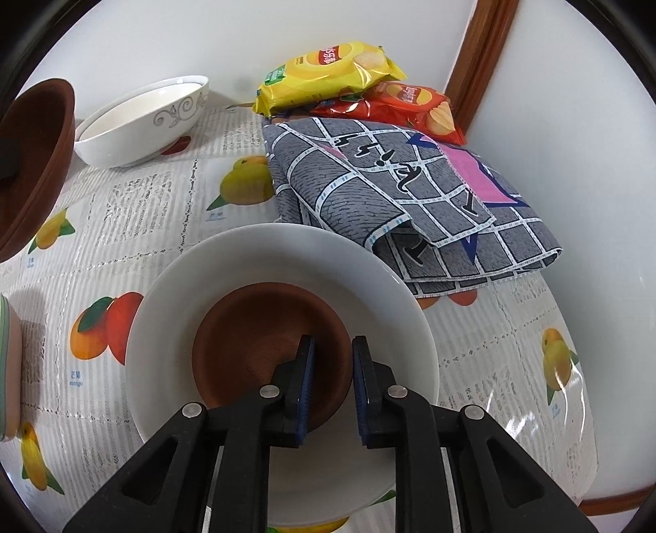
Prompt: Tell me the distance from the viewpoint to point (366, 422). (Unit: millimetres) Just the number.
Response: 68

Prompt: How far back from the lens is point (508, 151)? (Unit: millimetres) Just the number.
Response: 331

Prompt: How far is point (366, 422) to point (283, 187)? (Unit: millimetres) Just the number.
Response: 160

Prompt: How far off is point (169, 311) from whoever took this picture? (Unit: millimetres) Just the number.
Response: 89

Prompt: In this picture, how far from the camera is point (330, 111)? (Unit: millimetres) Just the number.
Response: 276

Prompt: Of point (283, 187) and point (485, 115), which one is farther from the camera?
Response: point (485, 115)

